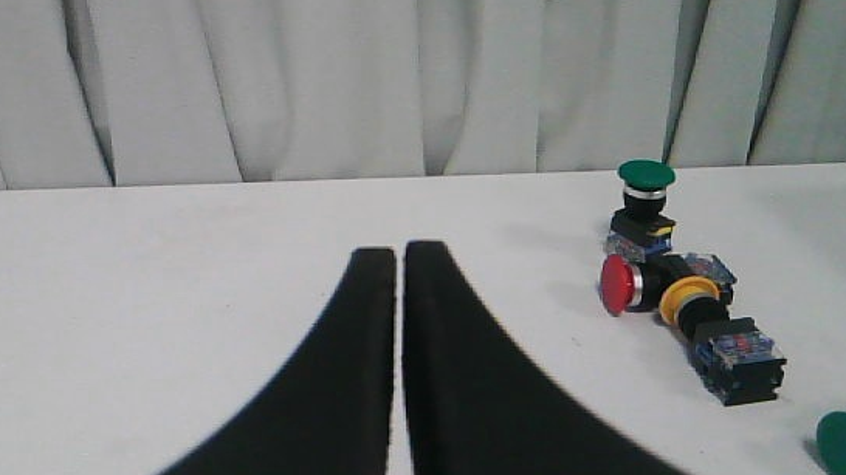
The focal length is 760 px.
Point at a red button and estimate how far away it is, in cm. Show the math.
Location: (615, 276)
Opposite edges: (617, 256), (617, 313)
Size in the image = 313 − 256 = 57 px
True size ≈ 3.7 cm
Distance from the camera = focal length × true size ÷ size in the image = 760 × 3.7 ÷ 57 = 49.3 cm
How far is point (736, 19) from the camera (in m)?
0.655
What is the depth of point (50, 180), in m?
0.696
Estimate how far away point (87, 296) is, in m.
0.551
